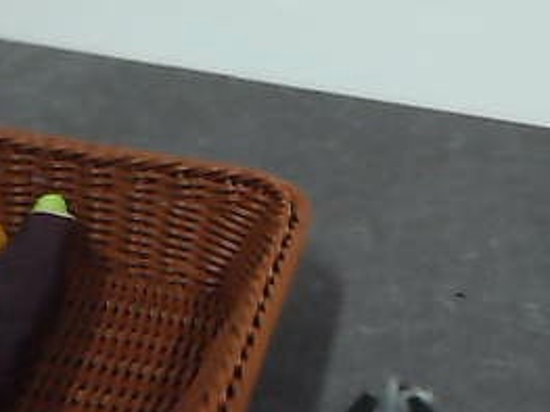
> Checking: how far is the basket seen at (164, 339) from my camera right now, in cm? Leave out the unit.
43
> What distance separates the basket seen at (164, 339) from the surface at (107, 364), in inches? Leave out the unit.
1
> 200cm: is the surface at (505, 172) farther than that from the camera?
Nope.
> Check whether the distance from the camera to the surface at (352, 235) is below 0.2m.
Nope.
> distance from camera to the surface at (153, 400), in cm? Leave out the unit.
39
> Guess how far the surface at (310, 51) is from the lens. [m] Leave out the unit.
0.75
